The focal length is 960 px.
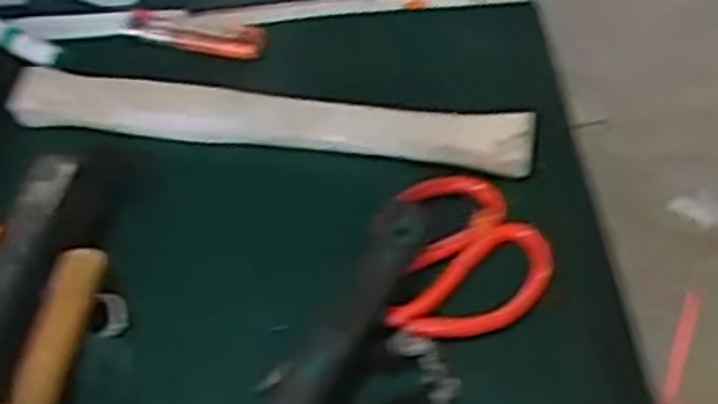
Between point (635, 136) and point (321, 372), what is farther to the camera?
point (635, 136)

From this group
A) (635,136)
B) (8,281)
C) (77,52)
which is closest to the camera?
(8,281)

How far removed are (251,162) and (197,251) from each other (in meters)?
0.061

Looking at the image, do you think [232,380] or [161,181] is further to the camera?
[161,181]

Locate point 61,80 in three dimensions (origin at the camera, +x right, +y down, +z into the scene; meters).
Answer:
(-0.173, -0.070, 0.566)

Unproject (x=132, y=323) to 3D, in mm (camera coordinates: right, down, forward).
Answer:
(-116, 62, 497)

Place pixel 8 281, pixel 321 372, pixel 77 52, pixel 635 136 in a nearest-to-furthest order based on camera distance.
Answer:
pixel 321 372, pixel 8 281, pixel 77 52, pixel 635 136

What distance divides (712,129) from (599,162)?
0.210 metres

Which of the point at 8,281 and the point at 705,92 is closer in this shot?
the point at 8,281

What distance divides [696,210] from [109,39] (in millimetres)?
996

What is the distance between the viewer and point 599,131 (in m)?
1.431

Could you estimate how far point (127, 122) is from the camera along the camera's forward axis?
558mm

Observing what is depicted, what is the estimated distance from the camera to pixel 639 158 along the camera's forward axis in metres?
1.458

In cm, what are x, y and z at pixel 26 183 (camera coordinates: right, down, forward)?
(-18.5, -1.0, 54.4)

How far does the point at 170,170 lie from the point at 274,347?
5.19 inches

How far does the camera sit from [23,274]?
0.520m

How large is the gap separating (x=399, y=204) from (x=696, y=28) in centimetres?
126.9

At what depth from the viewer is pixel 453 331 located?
48.2 centimetres

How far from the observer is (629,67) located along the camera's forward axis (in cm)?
156.3

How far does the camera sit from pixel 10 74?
57.1 centimetres

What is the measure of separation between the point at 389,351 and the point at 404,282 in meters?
0.039

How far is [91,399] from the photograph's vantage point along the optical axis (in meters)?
0.469

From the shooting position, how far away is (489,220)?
520mm
